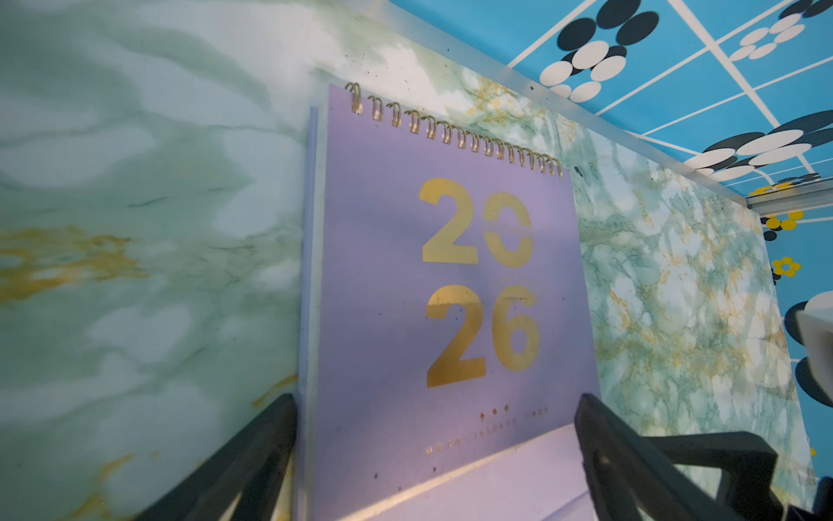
How distant is the lilac calendar seen at (455, 366) from the gripper fingertips in millimeters? Return JSON.
Answer: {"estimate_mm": 27}
Please report the distance between the fingertips and the spiral binding seen at (496, 145). (Unit: millimeters) Return JSON.
Answer: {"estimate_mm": 125}
